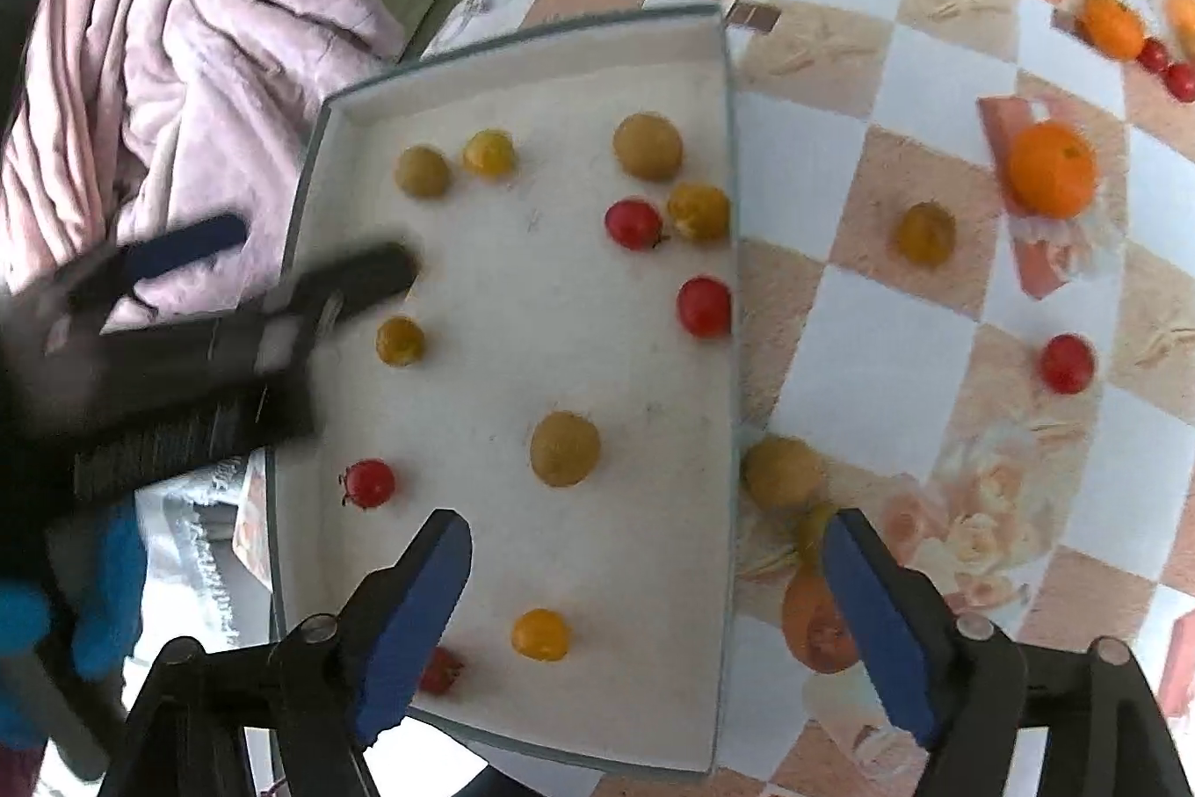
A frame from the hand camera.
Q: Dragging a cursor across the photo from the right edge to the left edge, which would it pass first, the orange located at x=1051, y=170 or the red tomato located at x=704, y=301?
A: the orange
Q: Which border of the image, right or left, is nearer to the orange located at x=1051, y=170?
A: right
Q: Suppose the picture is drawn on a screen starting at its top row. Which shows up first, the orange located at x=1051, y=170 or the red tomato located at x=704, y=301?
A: the orange
